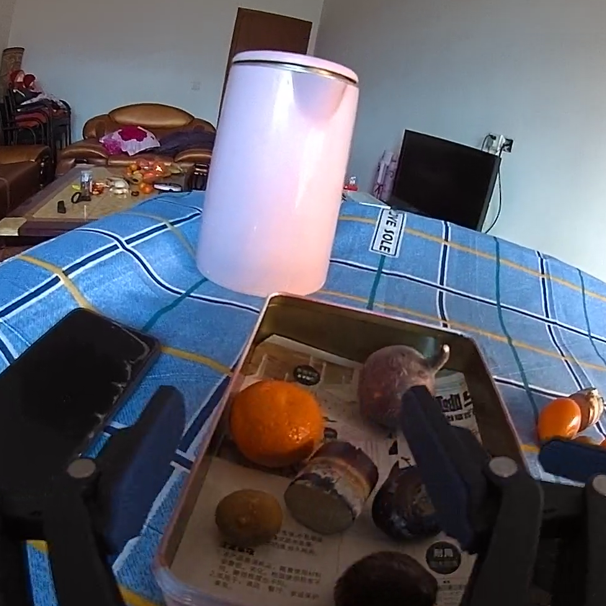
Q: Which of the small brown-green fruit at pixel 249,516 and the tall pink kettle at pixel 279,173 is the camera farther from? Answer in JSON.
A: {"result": "tall pink kettle"}
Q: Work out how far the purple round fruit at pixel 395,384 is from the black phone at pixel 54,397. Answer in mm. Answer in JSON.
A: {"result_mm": 189}
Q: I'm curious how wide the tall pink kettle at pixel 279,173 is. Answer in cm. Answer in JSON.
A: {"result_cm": 12.0}
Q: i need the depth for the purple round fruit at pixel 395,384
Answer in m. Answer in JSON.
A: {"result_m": 0.200}
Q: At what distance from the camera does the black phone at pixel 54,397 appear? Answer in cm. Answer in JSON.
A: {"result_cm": 17.4}
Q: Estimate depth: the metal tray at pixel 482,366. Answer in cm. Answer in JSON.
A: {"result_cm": 21.9}
